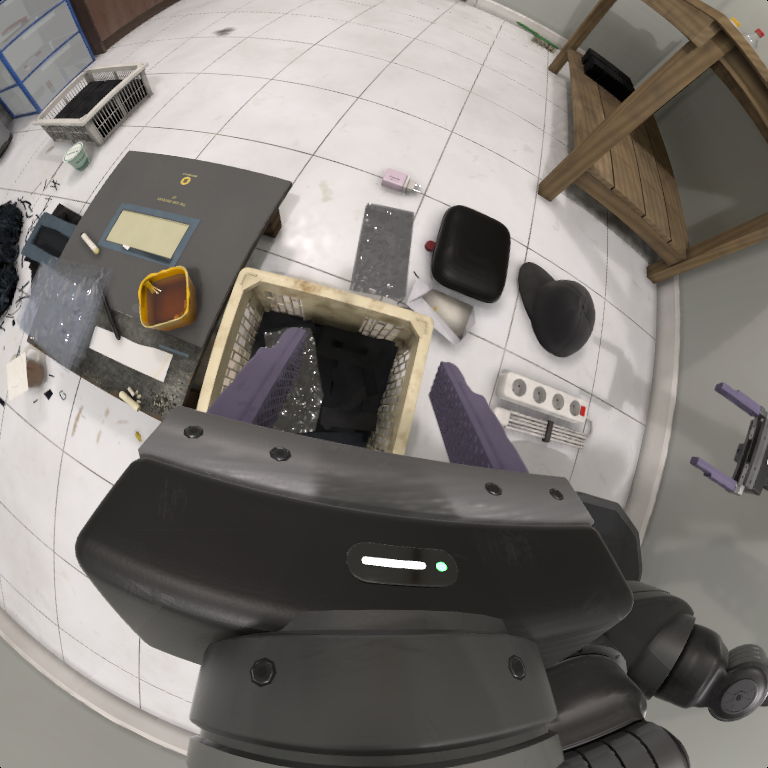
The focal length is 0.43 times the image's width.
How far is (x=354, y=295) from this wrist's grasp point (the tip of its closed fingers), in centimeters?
27.8

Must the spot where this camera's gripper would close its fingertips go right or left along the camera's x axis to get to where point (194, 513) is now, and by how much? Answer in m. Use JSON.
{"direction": "left", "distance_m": 0.024}

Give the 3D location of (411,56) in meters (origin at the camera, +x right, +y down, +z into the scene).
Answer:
(0.102, -1.210, 0.772)

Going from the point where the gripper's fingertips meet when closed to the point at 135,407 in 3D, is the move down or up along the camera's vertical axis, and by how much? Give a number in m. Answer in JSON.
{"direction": "down", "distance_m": 0.049}

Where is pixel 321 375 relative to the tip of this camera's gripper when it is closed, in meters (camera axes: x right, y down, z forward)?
(-0.092, -0.002, 0.331)

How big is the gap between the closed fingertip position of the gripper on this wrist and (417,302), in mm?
509

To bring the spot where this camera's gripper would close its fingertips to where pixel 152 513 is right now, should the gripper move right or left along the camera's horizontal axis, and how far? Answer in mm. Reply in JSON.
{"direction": "left", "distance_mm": 30}

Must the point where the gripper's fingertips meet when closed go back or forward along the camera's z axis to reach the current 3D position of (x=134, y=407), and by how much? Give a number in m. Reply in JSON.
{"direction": "forward", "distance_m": 0.232}

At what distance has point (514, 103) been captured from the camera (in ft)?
2.716

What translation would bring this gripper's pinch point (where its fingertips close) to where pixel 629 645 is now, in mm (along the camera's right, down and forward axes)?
(337, 362, 62)

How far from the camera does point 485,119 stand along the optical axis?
78.4cm

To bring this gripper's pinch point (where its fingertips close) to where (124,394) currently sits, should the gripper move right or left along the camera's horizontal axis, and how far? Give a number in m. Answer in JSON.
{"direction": "left", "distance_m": 0.415}

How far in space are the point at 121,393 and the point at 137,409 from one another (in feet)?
0.140

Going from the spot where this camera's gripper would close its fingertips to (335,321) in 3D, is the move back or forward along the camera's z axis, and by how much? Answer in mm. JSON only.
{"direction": "forward", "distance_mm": 340}

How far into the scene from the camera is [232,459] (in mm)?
61

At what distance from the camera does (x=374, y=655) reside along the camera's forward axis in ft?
0.091

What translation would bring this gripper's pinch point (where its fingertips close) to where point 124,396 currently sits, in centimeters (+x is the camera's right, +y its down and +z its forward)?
(-41.4, 3.2, 22.9)

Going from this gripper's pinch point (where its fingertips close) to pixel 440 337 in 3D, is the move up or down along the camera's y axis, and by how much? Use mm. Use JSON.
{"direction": "up", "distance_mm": 87}

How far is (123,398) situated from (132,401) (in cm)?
1.9
